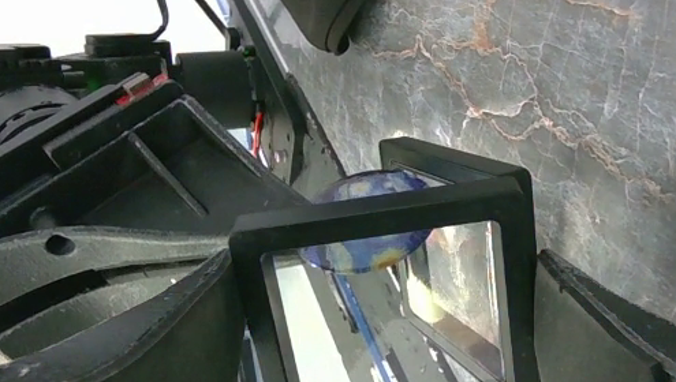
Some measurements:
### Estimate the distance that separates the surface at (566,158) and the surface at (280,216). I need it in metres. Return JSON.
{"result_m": 0.090}

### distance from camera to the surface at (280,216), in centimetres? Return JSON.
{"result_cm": 13.9}

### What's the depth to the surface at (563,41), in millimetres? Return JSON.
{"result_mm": 167}

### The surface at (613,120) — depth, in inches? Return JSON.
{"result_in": 6.0}

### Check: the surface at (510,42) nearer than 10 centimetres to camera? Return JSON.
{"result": false}

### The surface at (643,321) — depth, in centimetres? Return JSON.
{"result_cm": 9.1}

